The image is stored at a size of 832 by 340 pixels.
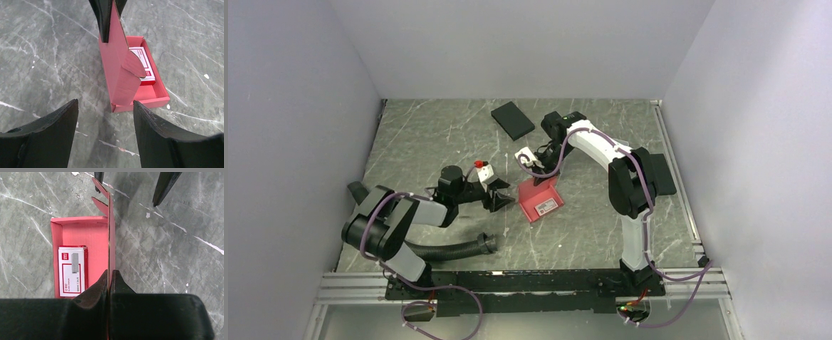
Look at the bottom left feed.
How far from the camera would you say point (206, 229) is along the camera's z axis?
220 millimetres

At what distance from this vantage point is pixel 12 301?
1.35 inches

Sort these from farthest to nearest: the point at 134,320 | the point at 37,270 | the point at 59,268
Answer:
the point at 37,270
the point at 59,268
the point at 134,320

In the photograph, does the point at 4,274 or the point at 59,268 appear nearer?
the point at 59,268

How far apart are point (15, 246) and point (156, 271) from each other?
0.717ft

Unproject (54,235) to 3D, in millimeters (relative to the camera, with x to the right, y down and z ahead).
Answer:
(-79, -28, 210)

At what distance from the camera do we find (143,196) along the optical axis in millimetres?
221

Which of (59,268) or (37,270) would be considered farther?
(37,270)

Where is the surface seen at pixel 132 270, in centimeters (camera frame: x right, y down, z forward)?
(3.1, 2.2, 23.1)

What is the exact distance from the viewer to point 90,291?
9.0 cm

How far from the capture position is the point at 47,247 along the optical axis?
0.234m

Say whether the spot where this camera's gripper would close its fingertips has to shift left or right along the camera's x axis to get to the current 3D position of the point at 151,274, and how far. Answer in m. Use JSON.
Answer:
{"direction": "right", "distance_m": 0.060}

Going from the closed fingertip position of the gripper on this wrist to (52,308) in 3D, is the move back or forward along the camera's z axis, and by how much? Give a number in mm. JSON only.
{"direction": "back", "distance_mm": 117}

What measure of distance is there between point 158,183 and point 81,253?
12.8cm

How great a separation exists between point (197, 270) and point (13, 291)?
0.947 ft

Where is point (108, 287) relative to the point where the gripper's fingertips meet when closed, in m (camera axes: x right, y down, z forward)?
(-0.003, 0.003, -0.049)

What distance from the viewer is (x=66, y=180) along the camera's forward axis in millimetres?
224

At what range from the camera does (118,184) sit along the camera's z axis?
22.1cm

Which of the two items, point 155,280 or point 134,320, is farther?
point 155,280

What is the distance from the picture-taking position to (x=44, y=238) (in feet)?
0.764

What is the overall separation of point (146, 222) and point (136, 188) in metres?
0.051

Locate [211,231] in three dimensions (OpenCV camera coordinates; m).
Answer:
(0.150, -0.037, 0.220)

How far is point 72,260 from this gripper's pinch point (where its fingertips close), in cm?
8.5

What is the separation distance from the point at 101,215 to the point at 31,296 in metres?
0.165

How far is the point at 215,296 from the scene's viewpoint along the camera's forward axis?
229mm

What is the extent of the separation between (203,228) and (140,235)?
0.095 meters

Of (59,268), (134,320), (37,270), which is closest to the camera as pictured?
(134,320)
